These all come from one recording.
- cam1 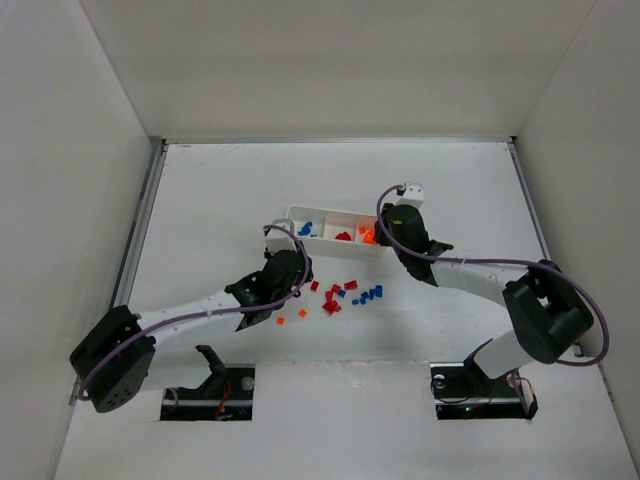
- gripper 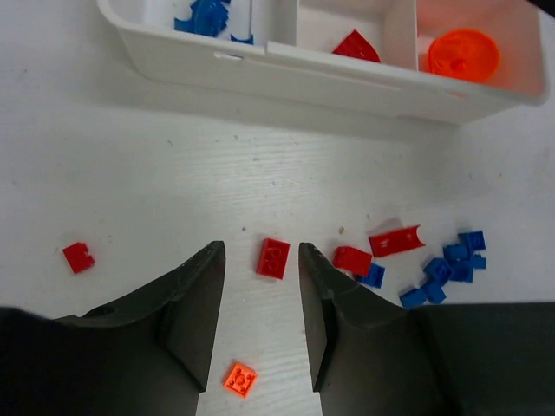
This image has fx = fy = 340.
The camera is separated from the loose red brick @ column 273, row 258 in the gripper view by 0.22 m.
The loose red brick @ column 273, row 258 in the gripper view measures 0.02 m across.
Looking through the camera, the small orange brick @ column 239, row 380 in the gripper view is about 0.21 m away.
